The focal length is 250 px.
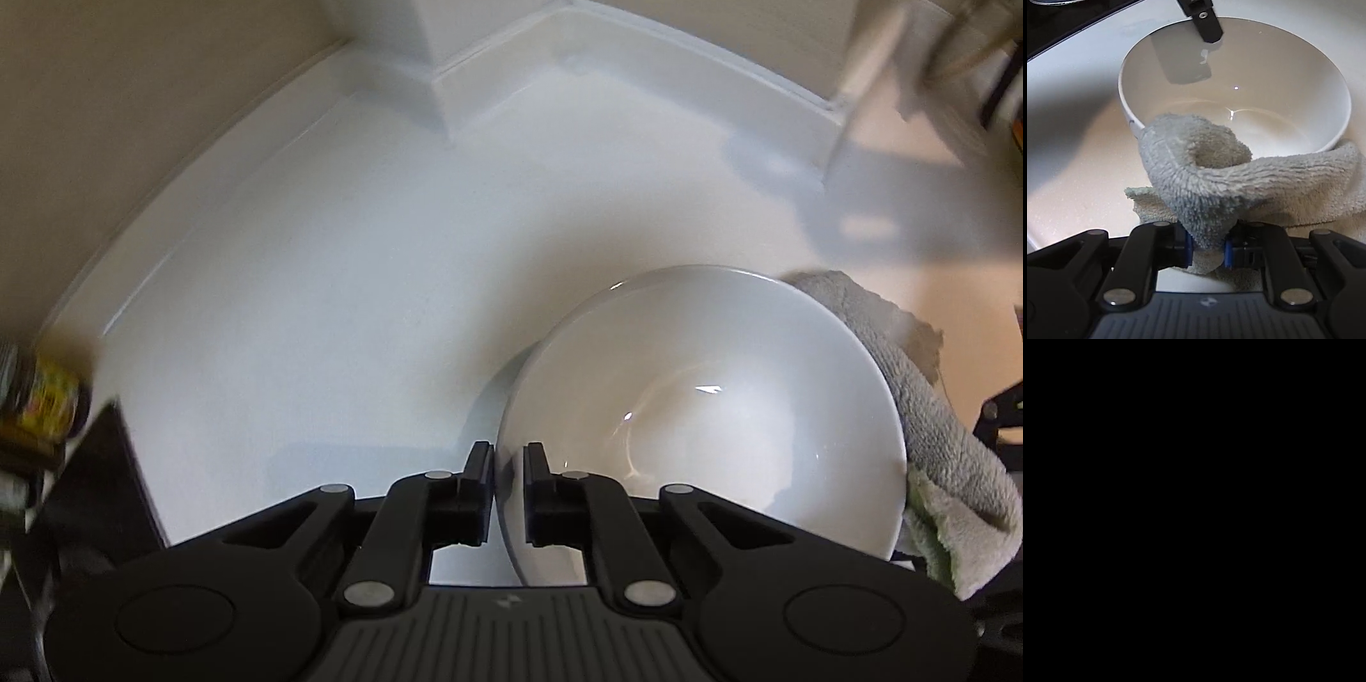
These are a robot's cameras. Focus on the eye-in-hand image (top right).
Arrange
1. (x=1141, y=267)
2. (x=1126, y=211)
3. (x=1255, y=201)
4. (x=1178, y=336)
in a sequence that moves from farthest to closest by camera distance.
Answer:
(x=1126, y=211)
(x=1255, y=201)
(x=1141, y=267)
(x=1178, y=336)

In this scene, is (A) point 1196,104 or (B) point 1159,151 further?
(A) point 1196,104

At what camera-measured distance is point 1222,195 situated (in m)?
0.097

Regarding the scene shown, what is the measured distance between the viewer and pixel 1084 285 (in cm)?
6.8

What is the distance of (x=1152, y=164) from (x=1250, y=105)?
16.9 centimetres

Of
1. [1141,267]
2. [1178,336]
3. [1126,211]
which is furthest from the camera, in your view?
[1126,211]

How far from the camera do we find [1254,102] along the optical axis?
0.249 meters

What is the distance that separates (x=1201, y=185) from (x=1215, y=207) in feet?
0.034

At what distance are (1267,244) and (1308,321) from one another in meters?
0.038

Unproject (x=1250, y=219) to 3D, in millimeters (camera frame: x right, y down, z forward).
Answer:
(23, 22, 112)

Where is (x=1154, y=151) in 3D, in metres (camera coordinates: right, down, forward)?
(-0.018, -0.008, 0.112)

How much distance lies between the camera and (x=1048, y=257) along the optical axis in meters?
0.075

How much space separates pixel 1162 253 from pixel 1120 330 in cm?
5.1

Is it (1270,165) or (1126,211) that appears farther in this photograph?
(1126,211)

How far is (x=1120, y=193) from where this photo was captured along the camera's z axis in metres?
0.210

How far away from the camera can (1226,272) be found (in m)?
0.174

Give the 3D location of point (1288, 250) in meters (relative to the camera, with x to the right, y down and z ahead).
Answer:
(0.030, 0.028, 0.081)

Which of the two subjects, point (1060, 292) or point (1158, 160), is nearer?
point (1060, 292)

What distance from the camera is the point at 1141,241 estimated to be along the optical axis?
0.296 feet

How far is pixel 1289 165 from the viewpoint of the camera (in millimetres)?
107

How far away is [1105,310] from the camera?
0.184 feet

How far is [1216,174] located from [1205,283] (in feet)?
0.362
